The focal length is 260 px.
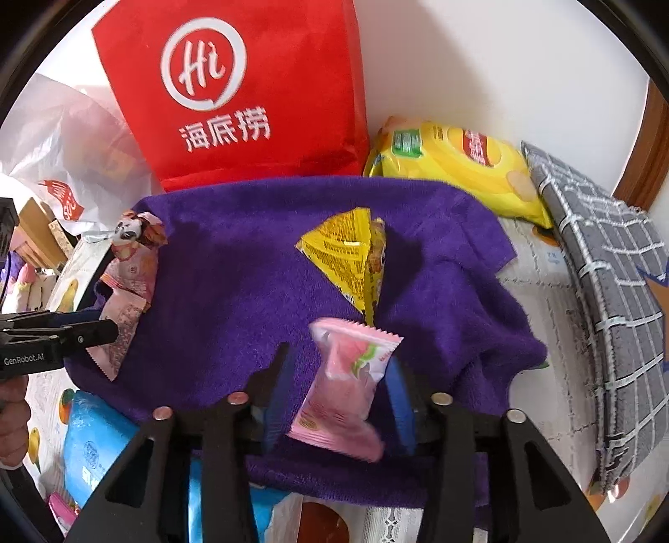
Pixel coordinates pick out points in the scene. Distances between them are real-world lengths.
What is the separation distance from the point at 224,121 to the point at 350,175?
4.50 inches

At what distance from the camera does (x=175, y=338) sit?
6.44 inches

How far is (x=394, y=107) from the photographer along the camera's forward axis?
23.6 centimetres

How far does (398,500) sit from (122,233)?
0.849ft

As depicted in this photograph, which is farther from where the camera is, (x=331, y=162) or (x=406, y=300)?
(x=331, y=162)

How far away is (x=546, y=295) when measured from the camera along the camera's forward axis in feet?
0.504

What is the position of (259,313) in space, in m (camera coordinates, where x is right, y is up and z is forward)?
(-0.054, -0.020, 0.169)

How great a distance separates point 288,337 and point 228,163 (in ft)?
0.527

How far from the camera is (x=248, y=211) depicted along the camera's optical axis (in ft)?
0.724

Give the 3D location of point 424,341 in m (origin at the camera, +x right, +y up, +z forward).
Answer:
(0.046, -0.031, 0.132)

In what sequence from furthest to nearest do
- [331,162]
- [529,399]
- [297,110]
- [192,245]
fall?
1. [192,245]
2. [331,162]
3. [297,110]
4. [529,399]

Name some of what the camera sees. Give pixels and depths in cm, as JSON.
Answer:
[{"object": "yellow packet", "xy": [347, 255], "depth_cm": 13.8}, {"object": "towel", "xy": [234, 284], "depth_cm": 18.5}, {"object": "red bag", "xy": [251, 96], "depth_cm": 14.3}]

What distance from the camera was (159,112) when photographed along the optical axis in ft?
0.488

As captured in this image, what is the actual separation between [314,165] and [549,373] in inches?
9.10

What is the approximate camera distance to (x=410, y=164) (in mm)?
191

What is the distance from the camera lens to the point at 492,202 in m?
0.189

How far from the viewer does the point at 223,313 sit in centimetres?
17.2

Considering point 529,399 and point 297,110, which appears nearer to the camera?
point 529,399
